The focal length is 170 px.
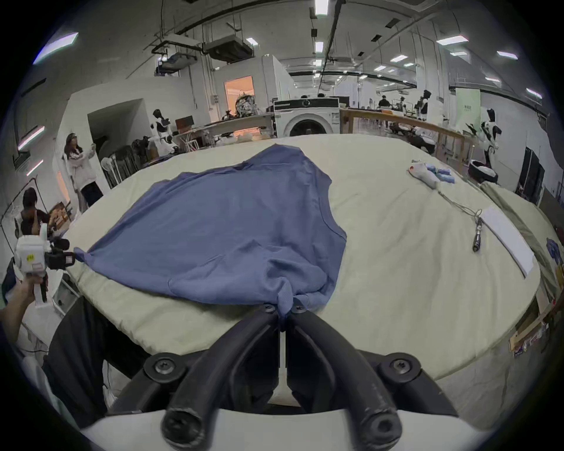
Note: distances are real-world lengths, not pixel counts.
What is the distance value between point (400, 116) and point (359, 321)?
5.757 feet

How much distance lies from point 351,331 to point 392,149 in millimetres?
789

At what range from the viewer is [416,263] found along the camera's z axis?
0.179 meters

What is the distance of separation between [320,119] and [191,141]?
3.914 metres

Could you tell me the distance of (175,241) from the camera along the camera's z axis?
270 mm

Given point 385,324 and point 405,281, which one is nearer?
point 385,324

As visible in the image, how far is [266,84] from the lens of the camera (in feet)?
14.901

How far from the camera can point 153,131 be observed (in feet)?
8.674

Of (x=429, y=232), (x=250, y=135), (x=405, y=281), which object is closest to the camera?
(x=405, y=281)

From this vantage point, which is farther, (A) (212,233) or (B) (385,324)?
(A) (212,233)

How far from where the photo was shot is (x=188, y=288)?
17.4 cm

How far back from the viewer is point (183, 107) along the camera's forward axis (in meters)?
4.185

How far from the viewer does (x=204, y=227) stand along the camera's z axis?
0.291 meters

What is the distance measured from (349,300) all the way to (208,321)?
162 mm

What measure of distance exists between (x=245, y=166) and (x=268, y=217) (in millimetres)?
282

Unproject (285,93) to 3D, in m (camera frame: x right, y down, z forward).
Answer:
(0.142, -5.517, 5.572)

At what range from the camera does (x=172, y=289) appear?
17.9 cm

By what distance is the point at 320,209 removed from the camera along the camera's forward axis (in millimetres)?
279

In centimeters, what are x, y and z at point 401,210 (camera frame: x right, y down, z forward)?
(23.0, -3.0, 26.8)

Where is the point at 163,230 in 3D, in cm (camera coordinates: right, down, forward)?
(-25.9, 0.9, 30.5)

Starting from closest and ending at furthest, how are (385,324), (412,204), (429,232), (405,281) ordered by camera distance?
(385,324), (405,281), (429,232), (412,204)

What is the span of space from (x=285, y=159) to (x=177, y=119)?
568.0 cm
